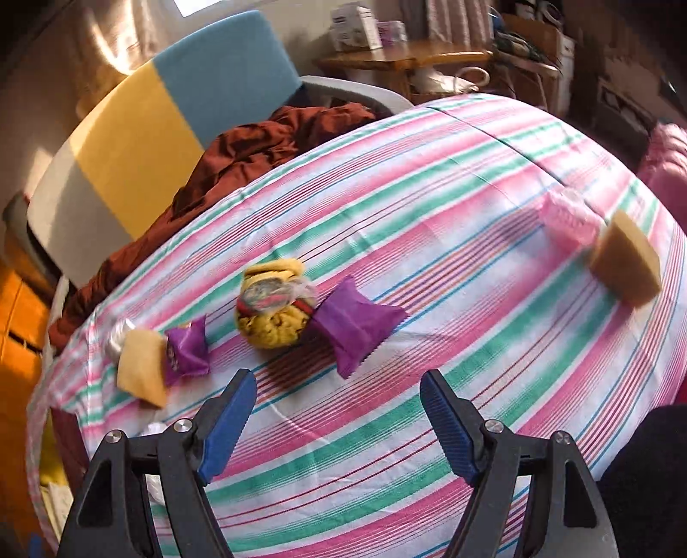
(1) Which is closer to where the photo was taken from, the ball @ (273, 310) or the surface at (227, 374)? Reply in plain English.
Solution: Of the ball @ (273, 310) and the surface at (227, 374), the camera is closer to the ball @ (273, 310).
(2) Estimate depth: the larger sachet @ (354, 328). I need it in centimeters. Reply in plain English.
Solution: The z-distance from the camera to the larger sachet @ (354, 328) is 16 centimeters.
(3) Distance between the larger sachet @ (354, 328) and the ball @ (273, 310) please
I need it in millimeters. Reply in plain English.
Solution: The straight-line distance between the larger sachet @ (354, 328) and the ball @ (273, 310) is 52 millimeters.
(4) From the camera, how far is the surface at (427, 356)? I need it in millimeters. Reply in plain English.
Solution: The distance from the camera to the surface at (427, 356) is 169 millimeters.
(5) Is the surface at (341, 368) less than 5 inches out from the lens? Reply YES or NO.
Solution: NO.
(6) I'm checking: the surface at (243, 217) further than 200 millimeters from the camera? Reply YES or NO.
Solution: YES.
